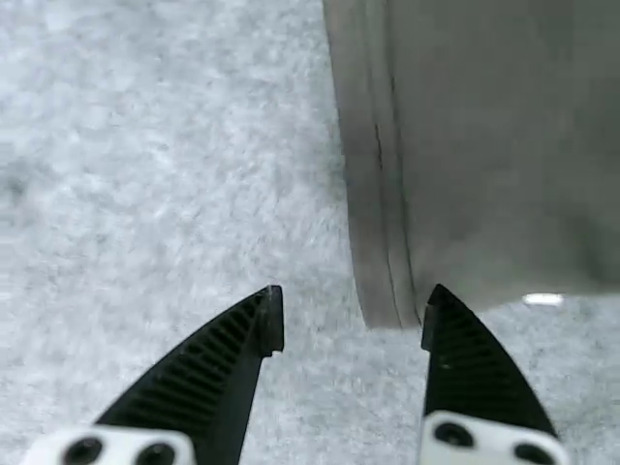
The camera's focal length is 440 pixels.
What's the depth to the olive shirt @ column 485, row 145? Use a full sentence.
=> Measured from the camera, the olive shirt @ column 485, row 145 is 14.1 cm away.
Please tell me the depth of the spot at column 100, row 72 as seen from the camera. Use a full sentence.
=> The estimated depth of the spot at column 100, row 72 from the camera is 12.1 cm.
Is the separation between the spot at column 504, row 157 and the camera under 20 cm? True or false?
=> True
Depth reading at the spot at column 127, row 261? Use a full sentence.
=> Measured from the camera, the spot at column 127, row 261 is 15.0 cm away.
